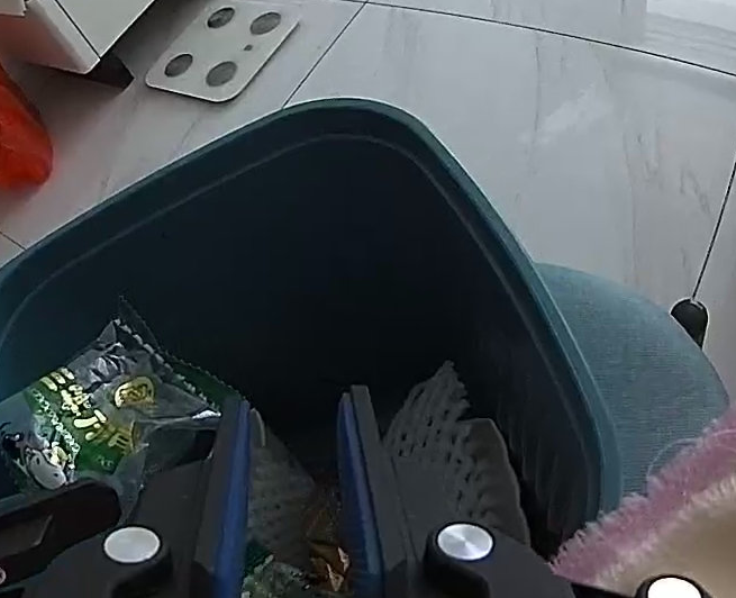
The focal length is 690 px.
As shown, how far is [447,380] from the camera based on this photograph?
28.7 cm

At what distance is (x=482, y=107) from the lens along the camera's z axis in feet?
3.754

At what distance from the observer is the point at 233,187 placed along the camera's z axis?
0.813ft

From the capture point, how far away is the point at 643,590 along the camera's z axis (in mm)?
72

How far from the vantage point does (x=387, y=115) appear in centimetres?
22.1

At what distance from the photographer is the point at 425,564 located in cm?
7.9

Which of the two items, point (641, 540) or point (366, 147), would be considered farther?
point (366, 147)

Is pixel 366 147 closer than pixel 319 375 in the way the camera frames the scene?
Yes

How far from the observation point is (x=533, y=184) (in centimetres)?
103.5

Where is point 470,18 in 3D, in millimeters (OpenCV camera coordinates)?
(211, -544, 1270)

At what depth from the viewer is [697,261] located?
2.902 ft

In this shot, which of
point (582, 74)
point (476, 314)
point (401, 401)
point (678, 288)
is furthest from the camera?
point (582, 74)

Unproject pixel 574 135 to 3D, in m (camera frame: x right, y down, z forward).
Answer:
(0.337, -0.256, 1.058)

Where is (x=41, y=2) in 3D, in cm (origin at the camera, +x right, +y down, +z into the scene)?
(-67.5, -61.6, 123.1)

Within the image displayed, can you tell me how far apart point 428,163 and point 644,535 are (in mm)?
146

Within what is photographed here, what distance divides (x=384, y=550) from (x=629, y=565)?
0.040 m

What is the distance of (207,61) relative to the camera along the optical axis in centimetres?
145.1

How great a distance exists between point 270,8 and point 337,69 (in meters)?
0.321

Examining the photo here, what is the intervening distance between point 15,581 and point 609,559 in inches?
5.09

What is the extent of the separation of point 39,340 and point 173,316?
0.057 m

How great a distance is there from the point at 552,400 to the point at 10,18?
1.551 meters

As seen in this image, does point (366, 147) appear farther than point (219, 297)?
No

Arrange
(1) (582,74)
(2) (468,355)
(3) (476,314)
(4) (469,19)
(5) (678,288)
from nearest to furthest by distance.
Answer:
(3) (476,314) < (2) (468,355) < (5) (678,288) < (1) (582,74) < (4) (469,19)
